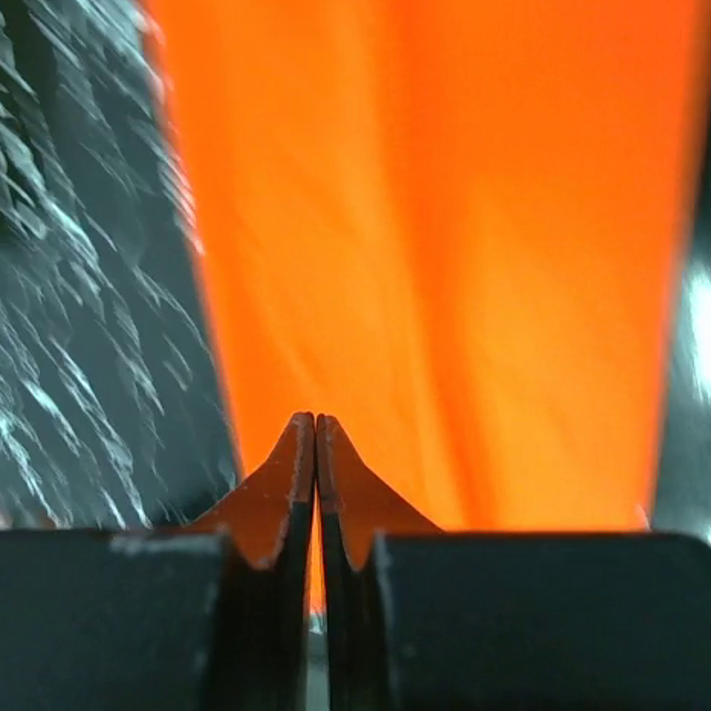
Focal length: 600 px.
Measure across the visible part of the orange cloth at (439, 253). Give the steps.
Real size ≈ 21.0 cm
Opposite edges: (204, 253), (679, 253)
Size in pixels = 679 − 204 = 475 px
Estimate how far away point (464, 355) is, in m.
0.26
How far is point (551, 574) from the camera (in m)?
0.03
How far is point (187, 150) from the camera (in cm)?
28.5
